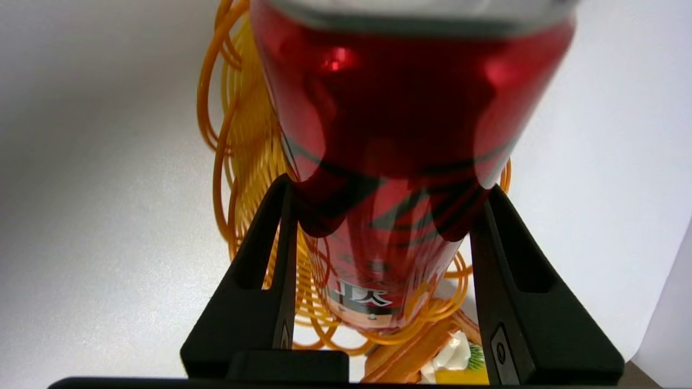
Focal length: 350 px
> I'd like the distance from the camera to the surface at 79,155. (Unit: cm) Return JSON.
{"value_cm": 14.7}
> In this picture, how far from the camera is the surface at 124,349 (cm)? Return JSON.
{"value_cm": 19.6}
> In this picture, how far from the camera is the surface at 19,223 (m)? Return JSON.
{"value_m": 0.151}
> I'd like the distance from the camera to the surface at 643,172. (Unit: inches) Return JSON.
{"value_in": 11.6}
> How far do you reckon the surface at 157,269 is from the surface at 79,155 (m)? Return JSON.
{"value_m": 0.067}
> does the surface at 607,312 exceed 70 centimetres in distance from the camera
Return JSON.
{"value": false}
